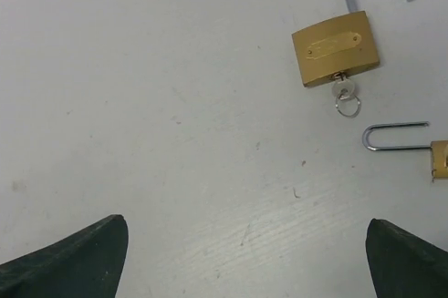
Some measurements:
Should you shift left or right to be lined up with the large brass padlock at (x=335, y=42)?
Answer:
right
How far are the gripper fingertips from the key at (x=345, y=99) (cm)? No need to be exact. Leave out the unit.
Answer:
23
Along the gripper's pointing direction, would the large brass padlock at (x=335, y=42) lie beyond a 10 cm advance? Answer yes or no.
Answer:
Yes.
